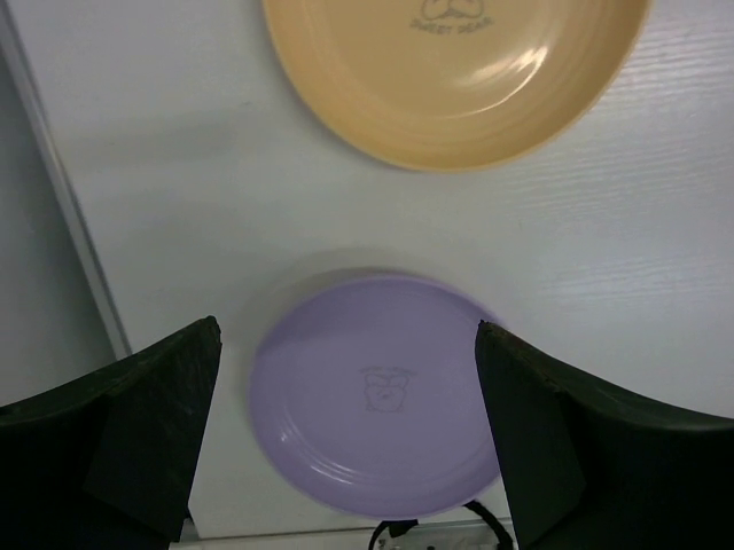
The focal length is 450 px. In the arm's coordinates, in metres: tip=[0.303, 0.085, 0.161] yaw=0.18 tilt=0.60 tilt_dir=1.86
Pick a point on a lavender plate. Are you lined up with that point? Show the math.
Lavender plate: at (380, 395)
Where the gripper would land if it went straight down: (378, 241)
Error right in the picture ≈ 0.000 m
Error up in the picture ≈ -0.117 m
Picture right, in the arm's axes = (cos(yaw), sin(yaw)) = (cos(0.18), sin(0.18)) = (0.984, 0.179)
Picture up, in the arm's axes = (-sin(yaw), cos(yaw)) = (-0.179, 0.984)
Move = error right * picture right + error up * picture up = 0.000 * (0.984, 0.179) + (-0.117) * (-0.179, 0.984) = (0.021, -0.115) m
Target = tip + move = (0.303, 0.085) + (0.021, -0.115) = (0.324, -0.030) m
Length of the move = sqrt(0.021^2 + (-0.115)^2) = 0.117 m
Lined up (within 0.02 m)? 0.117 >= 0.02, so no
